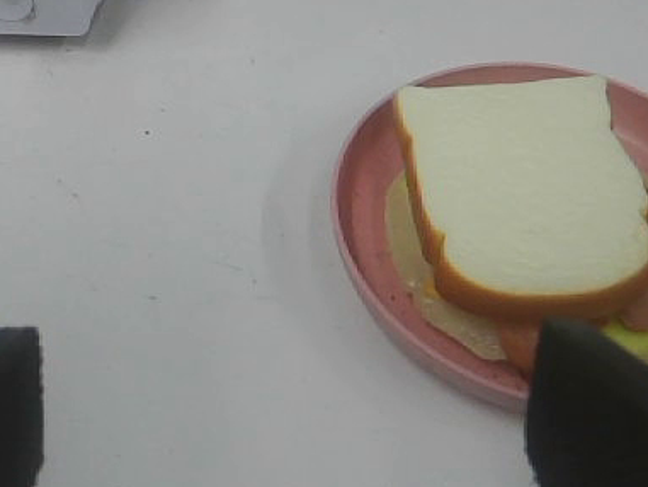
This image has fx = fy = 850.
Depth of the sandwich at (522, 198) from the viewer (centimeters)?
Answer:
39.0 cm or so.
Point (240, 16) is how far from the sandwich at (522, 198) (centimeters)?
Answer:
~25.9 cm
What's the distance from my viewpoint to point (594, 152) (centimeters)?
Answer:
40.5 cm, roughly.
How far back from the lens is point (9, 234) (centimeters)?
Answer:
44.2 cm.
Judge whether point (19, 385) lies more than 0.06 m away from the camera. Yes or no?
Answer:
yes
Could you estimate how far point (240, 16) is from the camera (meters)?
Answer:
The depth is 0.558 m.
